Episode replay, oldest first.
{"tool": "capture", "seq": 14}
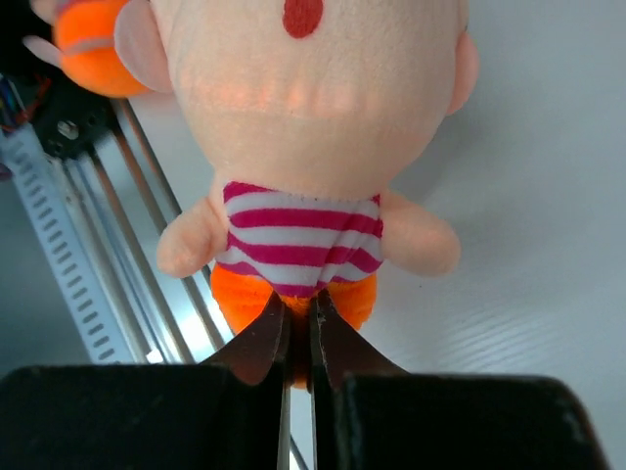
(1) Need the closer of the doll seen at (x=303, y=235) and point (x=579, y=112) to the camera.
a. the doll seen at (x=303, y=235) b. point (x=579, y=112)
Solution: a
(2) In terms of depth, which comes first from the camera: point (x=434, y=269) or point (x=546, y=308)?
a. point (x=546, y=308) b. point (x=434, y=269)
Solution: b
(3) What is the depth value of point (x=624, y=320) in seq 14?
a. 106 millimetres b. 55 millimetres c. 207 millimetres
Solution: c
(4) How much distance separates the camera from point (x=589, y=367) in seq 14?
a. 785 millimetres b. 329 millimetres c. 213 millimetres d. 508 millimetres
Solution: c
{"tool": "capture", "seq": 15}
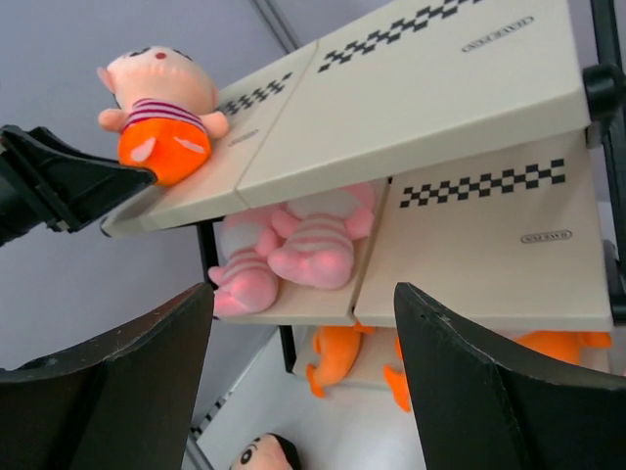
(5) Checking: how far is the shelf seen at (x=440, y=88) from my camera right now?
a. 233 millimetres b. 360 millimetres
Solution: a
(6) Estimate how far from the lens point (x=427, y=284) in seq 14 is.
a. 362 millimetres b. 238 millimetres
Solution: b
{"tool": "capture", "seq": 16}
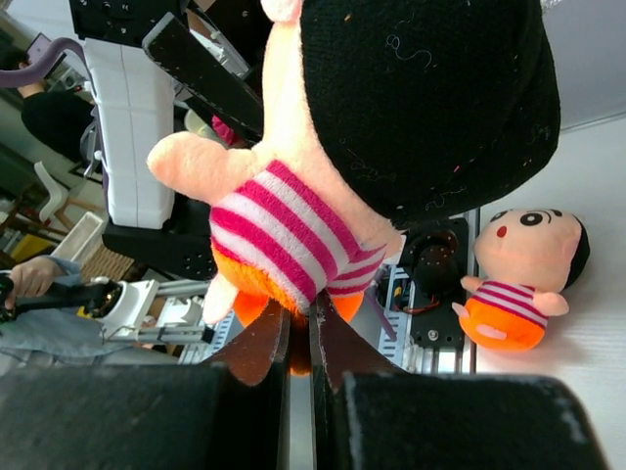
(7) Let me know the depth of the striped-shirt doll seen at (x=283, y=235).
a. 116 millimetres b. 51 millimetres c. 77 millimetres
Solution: a
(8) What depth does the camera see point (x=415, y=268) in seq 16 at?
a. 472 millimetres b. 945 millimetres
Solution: a
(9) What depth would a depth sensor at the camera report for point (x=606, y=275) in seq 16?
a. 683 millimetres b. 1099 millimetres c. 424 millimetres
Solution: c
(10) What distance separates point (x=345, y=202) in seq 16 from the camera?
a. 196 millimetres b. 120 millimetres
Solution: b
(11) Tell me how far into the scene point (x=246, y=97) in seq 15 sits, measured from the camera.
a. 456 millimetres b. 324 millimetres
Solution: a
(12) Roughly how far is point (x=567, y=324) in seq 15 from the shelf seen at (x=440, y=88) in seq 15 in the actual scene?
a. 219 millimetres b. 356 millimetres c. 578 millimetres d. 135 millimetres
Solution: a
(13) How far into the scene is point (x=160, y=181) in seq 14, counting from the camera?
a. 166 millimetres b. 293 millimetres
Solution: b
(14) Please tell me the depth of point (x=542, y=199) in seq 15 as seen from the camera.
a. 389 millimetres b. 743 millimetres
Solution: a
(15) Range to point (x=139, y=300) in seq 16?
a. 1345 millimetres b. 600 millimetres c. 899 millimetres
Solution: c
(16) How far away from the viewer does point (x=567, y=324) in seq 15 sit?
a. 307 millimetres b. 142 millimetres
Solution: a
